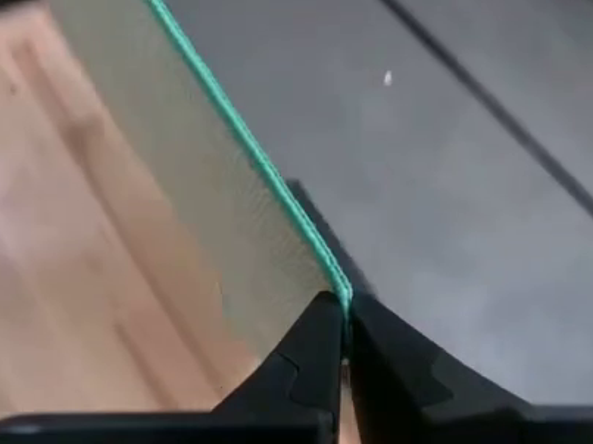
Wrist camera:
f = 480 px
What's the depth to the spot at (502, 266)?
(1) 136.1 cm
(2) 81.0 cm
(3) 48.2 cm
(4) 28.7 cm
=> 1
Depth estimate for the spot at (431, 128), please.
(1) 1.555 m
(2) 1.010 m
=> 1
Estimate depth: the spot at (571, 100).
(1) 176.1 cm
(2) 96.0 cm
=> 1
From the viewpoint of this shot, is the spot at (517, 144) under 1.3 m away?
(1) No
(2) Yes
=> 1
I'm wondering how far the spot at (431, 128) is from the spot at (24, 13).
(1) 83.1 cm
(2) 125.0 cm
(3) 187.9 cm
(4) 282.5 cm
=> 2
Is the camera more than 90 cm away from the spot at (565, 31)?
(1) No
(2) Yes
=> 2
